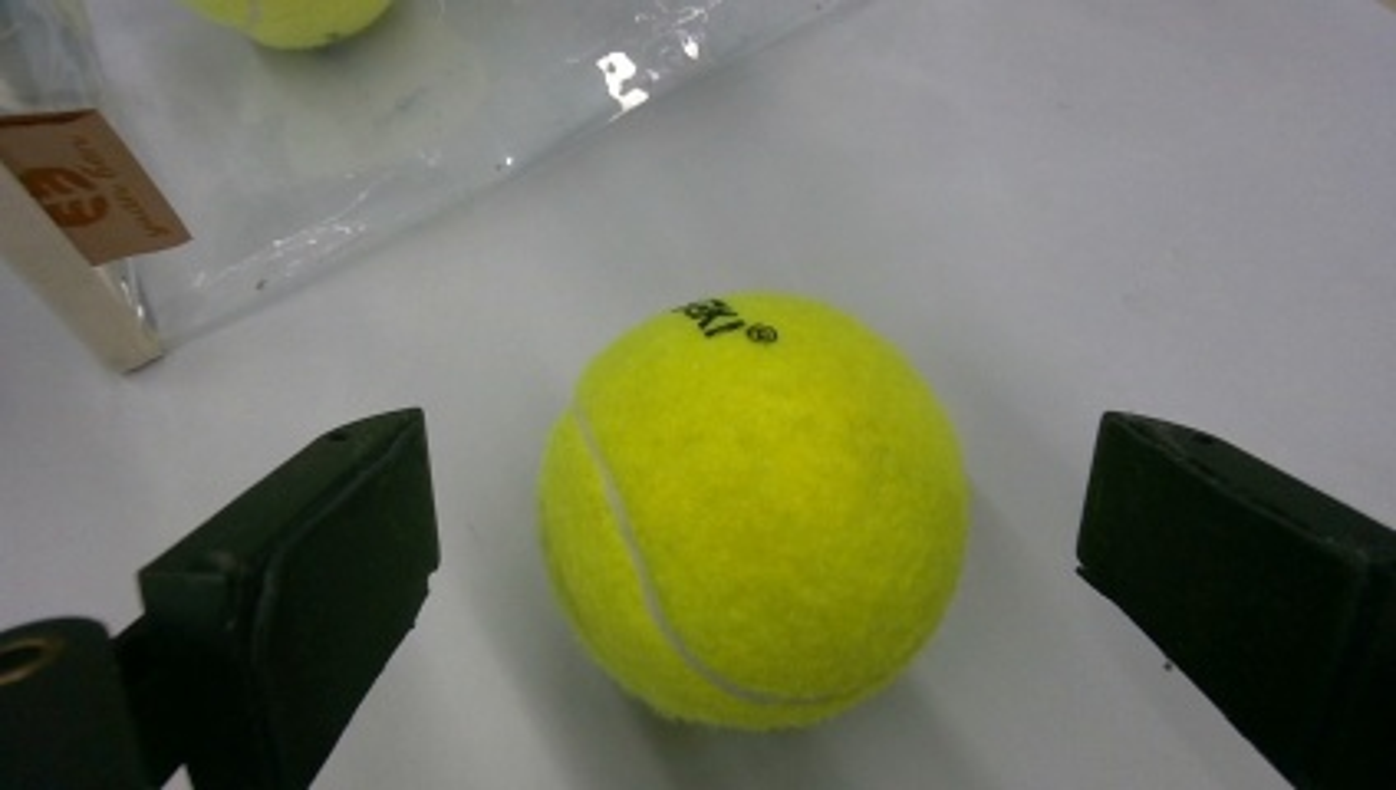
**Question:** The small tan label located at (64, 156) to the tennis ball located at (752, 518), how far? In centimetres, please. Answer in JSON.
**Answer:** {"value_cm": 13.5}

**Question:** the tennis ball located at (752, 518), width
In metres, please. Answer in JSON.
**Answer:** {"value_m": 0.059}

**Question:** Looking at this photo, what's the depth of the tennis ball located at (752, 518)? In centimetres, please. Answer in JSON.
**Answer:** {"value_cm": 8.4}

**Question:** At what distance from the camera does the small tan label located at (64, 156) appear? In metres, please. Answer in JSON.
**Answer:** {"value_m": 0.124}

